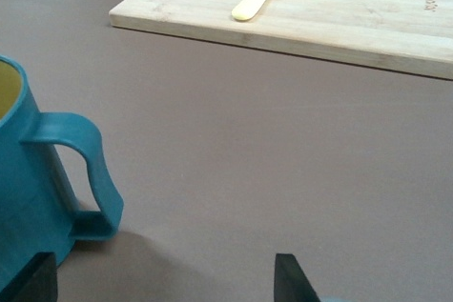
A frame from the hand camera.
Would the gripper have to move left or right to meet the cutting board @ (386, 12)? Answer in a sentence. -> The lateral correction needed for the cutting board @ (386, 12) is to the right.
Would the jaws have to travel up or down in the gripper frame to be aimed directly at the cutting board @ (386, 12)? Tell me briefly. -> You'd move up.
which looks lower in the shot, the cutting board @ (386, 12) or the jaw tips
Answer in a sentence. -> In the shot, the jaw tips appear lower than the cutting board @ (386, 12).
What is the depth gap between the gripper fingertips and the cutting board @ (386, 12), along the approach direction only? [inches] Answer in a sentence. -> Along where the gripper points, the separation between its tips and the cutting board @ (386, 12) is 7.6 in.
